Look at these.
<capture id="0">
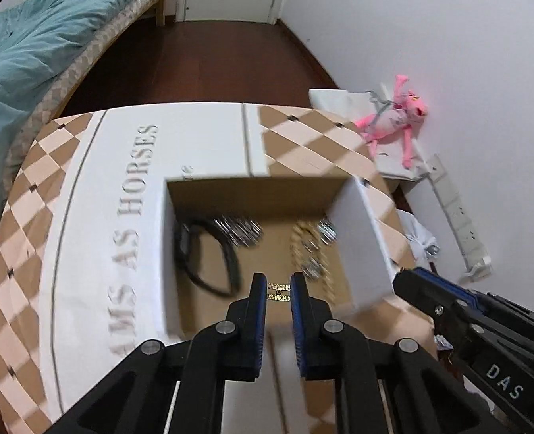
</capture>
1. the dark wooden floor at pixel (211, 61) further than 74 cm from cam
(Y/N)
Y
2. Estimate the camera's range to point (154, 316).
approx. 19 cm
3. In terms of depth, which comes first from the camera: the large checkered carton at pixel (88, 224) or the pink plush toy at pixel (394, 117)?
the large checkered carton
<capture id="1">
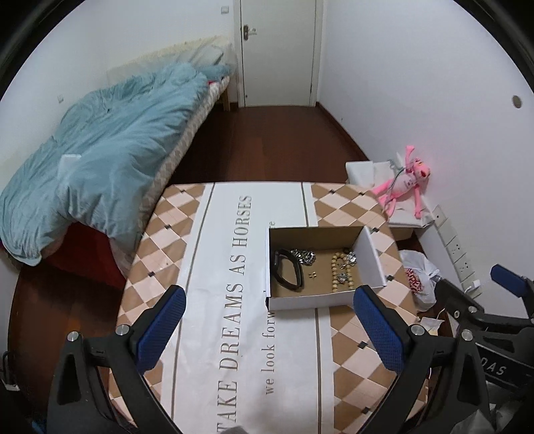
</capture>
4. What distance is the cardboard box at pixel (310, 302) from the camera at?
approx. 28 cm
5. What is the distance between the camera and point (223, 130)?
approx. 170 cm
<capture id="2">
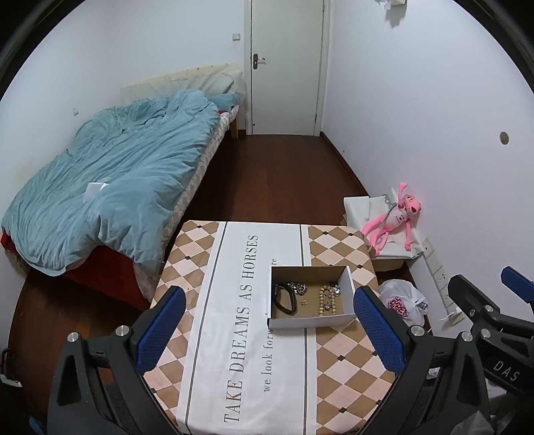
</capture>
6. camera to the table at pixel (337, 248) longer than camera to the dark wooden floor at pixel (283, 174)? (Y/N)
N
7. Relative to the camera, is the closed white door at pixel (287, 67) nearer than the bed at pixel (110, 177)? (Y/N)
N
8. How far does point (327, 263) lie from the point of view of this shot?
approx. 52 cm
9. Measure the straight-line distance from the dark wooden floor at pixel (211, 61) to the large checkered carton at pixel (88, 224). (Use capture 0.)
approx. 138 cm
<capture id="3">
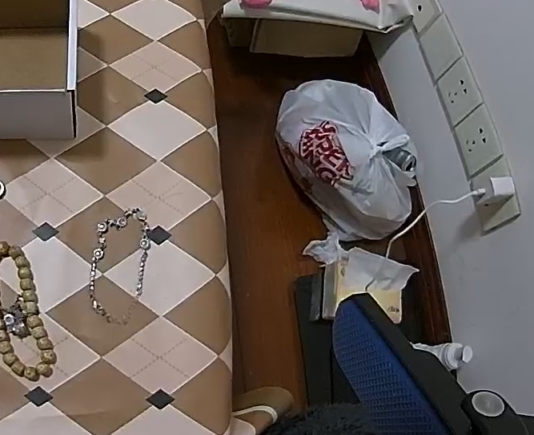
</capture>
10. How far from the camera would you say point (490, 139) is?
approx. 71 cm
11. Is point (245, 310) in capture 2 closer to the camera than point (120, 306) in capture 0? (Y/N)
N
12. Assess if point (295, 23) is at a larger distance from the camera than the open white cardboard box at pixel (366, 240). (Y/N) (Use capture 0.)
Y
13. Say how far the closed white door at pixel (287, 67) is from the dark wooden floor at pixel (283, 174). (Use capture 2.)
approx. 133 cm
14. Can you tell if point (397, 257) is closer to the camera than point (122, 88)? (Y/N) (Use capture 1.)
Y
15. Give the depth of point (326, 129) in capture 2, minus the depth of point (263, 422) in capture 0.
201 cm
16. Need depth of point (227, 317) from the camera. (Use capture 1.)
approx. 30 cm
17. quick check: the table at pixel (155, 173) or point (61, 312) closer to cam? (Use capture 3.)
point (61, 312)
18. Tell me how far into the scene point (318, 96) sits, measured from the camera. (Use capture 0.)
approx. 84 cm
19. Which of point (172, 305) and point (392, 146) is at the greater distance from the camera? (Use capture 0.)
point (392, 146)
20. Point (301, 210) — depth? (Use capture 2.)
approx. 137 cm
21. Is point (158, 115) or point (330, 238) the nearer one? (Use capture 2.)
point (330, 238)
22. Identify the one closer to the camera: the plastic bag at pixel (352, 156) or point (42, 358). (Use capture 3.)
point (42, 358)
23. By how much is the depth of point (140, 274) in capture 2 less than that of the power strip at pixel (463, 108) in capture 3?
25 cm
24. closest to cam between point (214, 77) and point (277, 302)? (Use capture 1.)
point (277, 302)
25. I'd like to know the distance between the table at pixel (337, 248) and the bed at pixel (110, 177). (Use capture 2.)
approx. 92 cm
